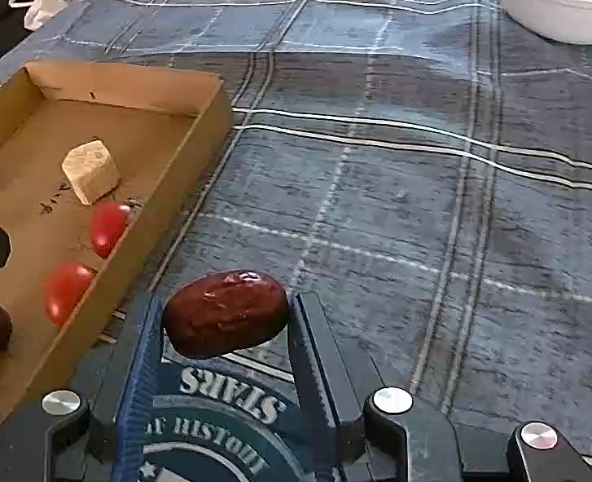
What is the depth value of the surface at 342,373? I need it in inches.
3.5 inches.
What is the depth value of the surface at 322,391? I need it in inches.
3.4 inches.
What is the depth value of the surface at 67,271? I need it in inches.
9.2 inches.
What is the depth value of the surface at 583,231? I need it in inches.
8.8 inches.
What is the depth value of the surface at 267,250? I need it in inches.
10.1 inches.
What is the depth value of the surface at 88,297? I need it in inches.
8.5 inches.
